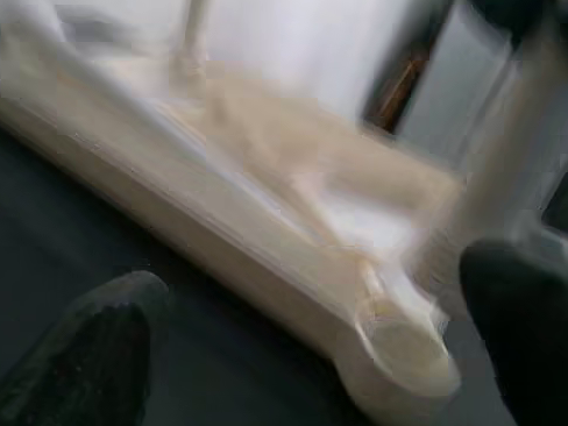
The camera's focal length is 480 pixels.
Query: How far from the camera would you say point (116, 347) is? Round it.
Result: 7 centimeters.
Query: Which of point (560, 402) and point (499, 256) is at the greater distance from the camera?
Result: Point (499, 256).
Query: Is point (530, 144) or point (87, 305) the nearer one?
Result: Point (87, 305).
Query: Determine whether point (72, 406) is positioned farther from the camera than point (143, 347). (yes/no)
Result: No.
Query: Please determine how far apart point (87, 305) and point (560, 402) are. Round it.
Result: 7 centimeters.
